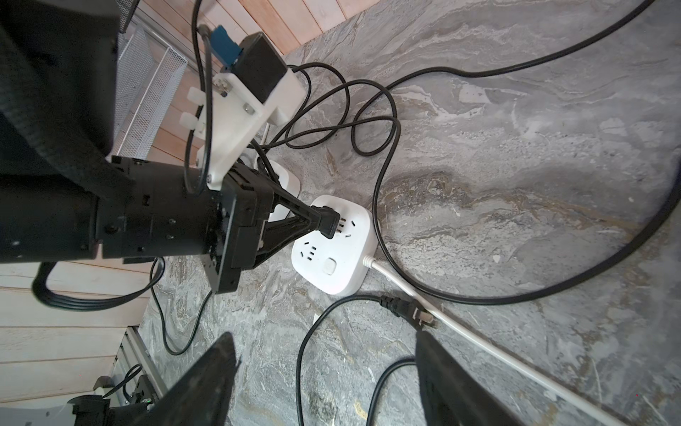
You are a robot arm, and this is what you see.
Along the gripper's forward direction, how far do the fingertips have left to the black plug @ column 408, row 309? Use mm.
89 mm.

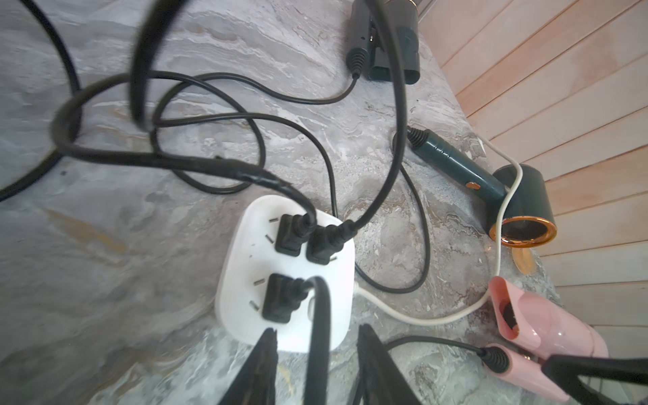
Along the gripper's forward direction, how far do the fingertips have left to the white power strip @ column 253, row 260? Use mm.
53 mm.

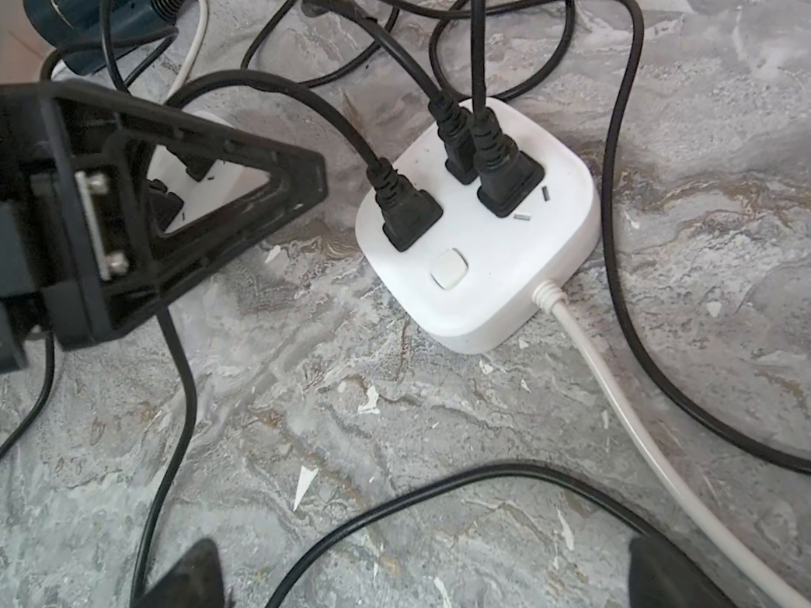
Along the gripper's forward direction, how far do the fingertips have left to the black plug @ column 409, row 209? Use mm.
157 mm.

